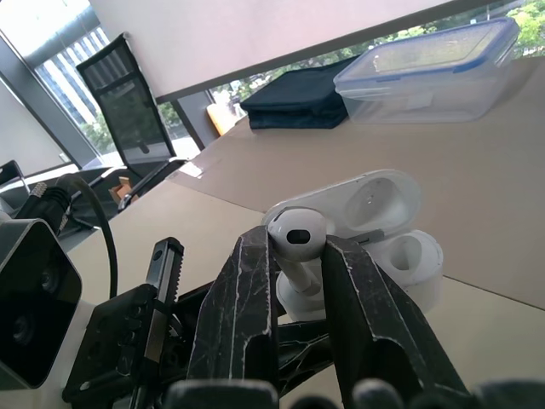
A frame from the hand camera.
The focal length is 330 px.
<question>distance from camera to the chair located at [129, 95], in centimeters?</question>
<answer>About 130.8cm.</answer>
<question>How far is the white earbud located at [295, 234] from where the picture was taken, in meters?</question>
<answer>Maybe 0.092m.</answer>
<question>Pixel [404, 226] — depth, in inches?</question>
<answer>5.0in or so.</answer>
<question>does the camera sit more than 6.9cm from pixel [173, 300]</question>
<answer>Yes.</answer>
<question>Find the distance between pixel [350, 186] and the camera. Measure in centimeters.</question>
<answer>Approximately 11.8cm.</answer>
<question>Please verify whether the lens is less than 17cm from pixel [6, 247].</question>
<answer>Yes.</answer>
